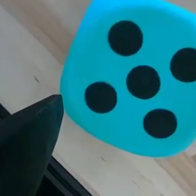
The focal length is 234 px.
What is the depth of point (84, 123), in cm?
12.4
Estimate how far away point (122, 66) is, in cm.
11.8
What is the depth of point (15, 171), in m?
0.07
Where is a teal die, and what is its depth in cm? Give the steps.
Location: (143, 83)
Endpoints: (113, 144), (173, 5)
Apparent size = sqrt((173 - 113)^2 + (144 - 5)^2) = 151 px
Actual size: about 7.9 cm
Distance = focal length * actual size / apparent size = 234 * 7.9 / 151 = 12.2 cm
